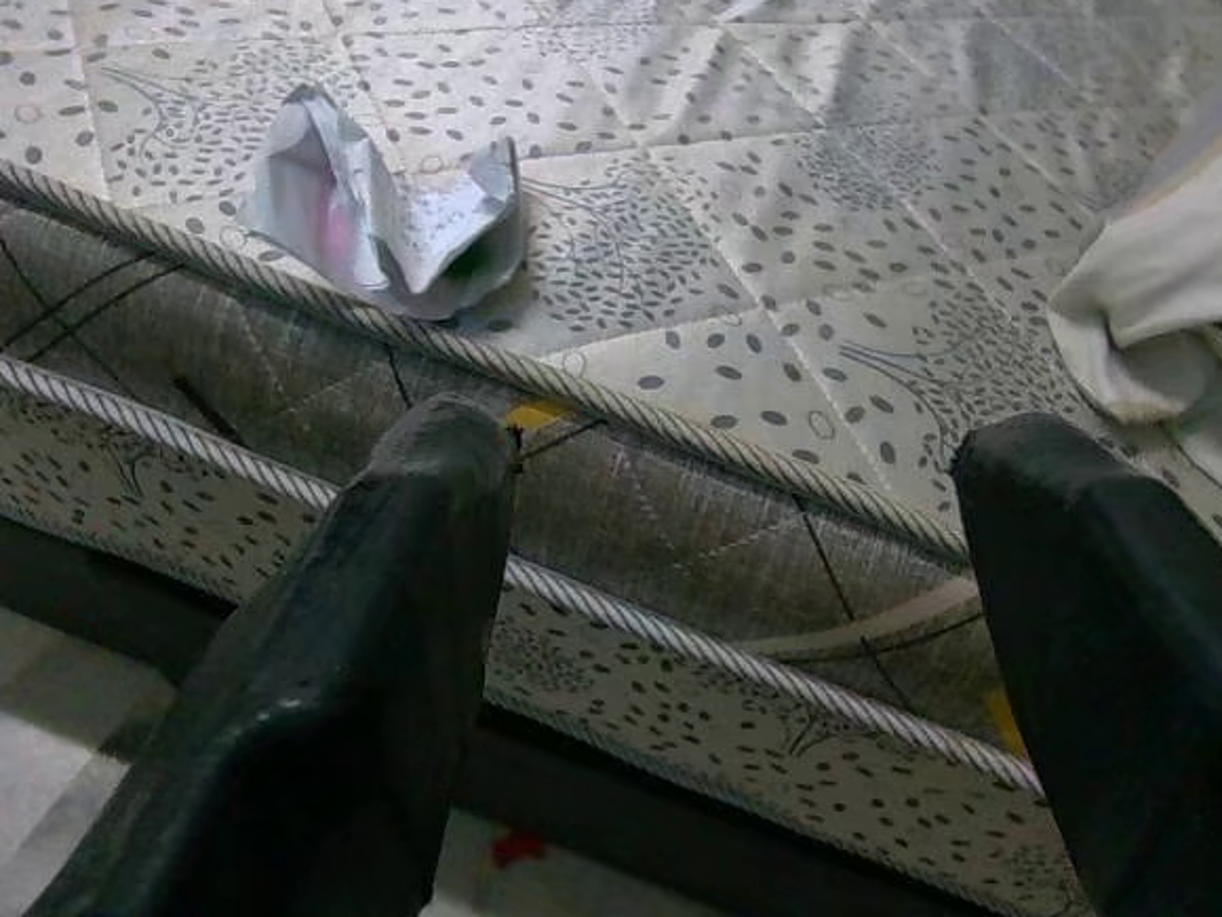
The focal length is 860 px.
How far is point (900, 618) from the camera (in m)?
0.267
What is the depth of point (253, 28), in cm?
36.4
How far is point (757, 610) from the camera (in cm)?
27.7
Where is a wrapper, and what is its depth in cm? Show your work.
Pixel: (380, 222)
Endpoints: (253, 171), (526, 246)
Span in the image = sqrt((526 - 253)^2 + (246 - 171)^2) = 283 px
Physical span ≈ 8.3 cm
Depth = focal length * physical span / span in the image = 860 * 8.3 / 283 = 25.2 cm
